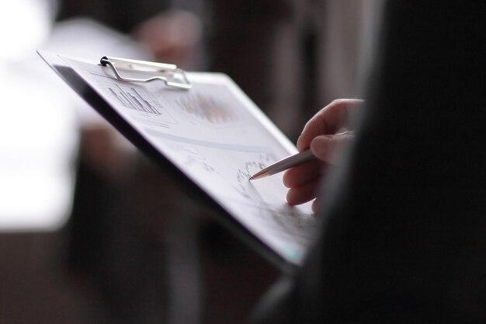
(1) Determine the physical width of the pen @ (289, 162). (Unit: cm) No need to be exact. Tell me briefly.
Solution: Probably around 1 cm.
